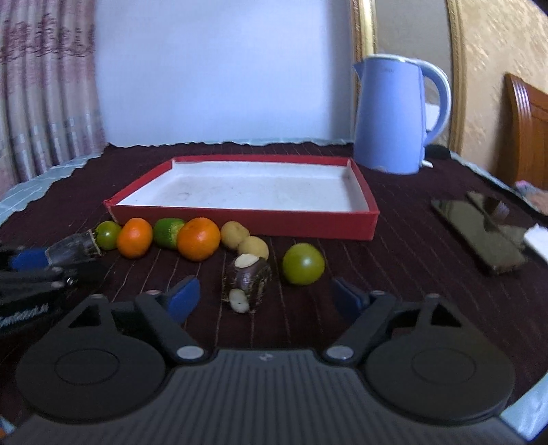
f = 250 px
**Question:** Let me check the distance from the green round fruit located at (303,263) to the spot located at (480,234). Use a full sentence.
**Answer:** A straight line from the green round fruit located at (303,263) to the spot located at (480,234) would be 230 millimetres long.

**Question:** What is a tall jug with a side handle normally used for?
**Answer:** Holding and pouring liquids

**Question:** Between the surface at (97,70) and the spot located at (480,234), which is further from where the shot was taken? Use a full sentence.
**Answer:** Between the spot located at (480,234) and the surface at (97,70), the greater distance from the camera belongs to the surface at (97,70).

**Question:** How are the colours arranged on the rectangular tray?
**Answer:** The tray is white on the inside and red on the outside.

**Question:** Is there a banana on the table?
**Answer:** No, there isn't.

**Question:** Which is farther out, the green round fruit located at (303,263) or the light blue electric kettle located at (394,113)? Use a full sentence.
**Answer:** Between the green round fruit located at (303,263) and the light blue electric kettle located at (394,113), the one lying at greater depth is the light blue electric kettle.

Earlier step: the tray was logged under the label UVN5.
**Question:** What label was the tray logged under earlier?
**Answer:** The tray was logged under the label UVN5.

